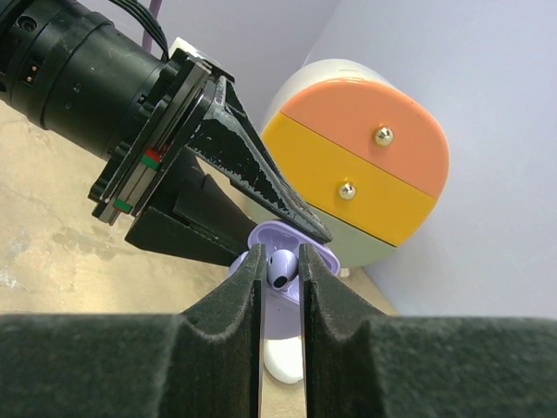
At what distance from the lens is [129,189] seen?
0.492 ft

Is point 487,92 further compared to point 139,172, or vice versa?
point 487,92

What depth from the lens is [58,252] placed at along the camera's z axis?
1.102 ft

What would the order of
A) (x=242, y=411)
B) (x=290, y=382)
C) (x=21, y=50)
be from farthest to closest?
1. (x=290, y=382)
2. (x=21, y=50)
3. (x=242, y=411)

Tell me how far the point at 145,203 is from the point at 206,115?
0.151 feet

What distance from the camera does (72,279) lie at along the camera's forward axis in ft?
1.052

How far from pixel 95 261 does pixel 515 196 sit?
0.496 metres

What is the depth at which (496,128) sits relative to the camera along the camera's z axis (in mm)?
478

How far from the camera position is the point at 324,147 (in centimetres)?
40.6

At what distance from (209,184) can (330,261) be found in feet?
0.249

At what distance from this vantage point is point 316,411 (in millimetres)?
76

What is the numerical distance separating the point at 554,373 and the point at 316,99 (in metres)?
0.376

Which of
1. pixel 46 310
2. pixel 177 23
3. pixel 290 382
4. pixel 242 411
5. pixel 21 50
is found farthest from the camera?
pixel 177 23

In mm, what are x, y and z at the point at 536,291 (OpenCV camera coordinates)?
(316, 101, 433)

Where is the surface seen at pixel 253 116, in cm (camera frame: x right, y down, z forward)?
(-5.4, -19.9, 78.1)

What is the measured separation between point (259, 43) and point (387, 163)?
398 millimetres

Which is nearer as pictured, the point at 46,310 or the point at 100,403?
the point at 100,403

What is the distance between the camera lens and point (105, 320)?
0.035 metres

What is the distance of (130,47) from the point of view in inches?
6.46

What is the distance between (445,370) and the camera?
0.102ft

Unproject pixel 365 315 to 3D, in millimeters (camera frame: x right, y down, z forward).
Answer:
(19, 23, 77)

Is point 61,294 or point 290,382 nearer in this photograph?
point 61,294

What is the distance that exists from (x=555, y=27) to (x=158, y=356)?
1.910 feet
